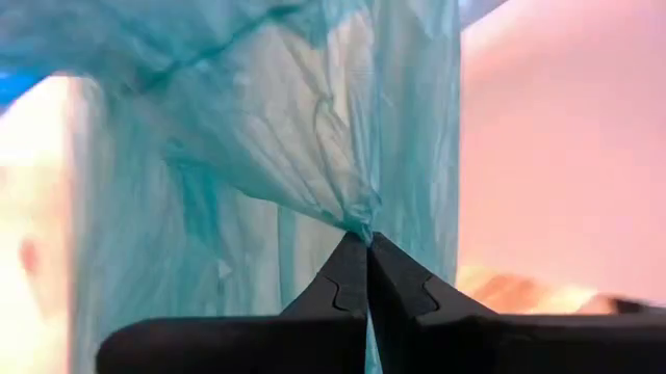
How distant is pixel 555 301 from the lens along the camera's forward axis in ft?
1.322

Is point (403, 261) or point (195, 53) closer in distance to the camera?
point (403, 261)

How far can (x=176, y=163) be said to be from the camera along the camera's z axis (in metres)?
0.188

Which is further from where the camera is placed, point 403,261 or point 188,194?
point 188,194

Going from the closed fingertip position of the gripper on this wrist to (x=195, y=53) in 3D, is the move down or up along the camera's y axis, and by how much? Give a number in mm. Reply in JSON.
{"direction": "up", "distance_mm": 91}

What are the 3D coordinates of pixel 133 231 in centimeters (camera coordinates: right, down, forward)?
(-11.1, 2.2, 18.3)

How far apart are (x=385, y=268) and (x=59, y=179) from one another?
18.2 cm

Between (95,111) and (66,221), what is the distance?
0.059 m

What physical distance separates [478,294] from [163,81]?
1.069ft

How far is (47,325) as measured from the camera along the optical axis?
168 millimetres

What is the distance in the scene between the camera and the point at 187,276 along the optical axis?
195mm

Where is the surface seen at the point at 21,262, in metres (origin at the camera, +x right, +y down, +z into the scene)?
(-0.156, 0.036, 0.165)

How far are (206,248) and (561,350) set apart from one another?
19.1 cm

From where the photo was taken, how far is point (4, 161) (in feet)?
0.540

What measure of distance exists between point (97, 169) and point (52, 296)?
0.068 m

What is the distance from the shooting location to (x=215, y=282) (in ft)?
0.648

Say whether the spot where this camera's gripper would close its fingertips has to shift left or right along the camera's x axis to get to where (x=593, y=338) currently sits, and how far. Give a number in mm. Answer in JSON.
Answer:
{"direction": "right", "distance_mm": 17}

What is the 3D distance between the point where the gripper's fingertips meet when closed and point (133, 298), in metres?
0.148

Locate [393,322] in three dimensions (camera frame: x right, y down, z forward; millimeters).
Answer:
(12, 28, 70)

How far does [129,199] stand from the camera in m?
0.182

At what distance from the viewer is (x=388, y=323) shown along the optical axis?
74mm

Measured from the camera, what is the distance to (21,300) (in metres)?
0.164

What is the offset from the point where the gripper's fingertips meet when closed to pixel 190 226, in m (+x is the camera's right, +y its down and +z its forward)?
(-0.094, 0.002, 0.086)
